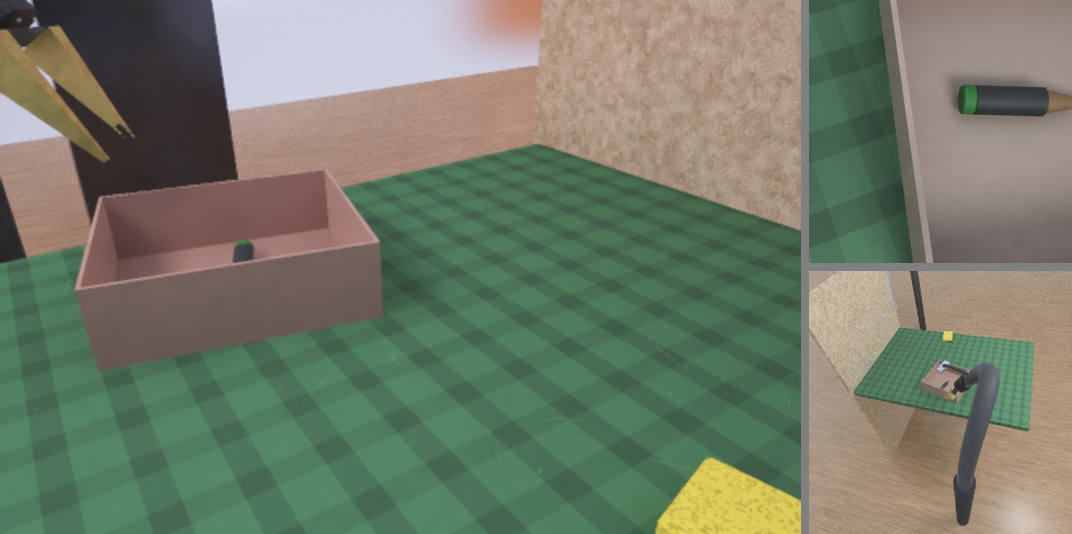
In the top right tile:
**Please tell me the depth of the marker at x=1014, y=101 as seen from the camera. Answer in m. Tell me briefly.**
Measured from the camera, the marker at x=1014, y=101 is 0.236m away.

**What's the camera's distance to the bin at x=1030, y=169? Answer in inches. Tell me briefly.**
The depth of the bin at x=1030, y=169 is 9.7in.

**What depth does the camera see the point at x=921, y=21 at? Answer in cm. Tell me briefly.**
The point at x=921, y=21 is at a depth of 25.8cm.

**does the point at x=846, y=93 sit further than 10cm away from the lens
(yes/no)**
Yes.

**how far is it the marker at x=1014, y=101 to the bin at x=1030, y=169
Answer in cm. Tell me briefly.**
Measured in 3D, the distance from the marker at x=1014, y=101 to the bin at x=1030, y=169 is 4.5cm.

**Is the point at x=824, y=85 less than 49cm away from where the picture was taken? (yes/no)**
Yes.

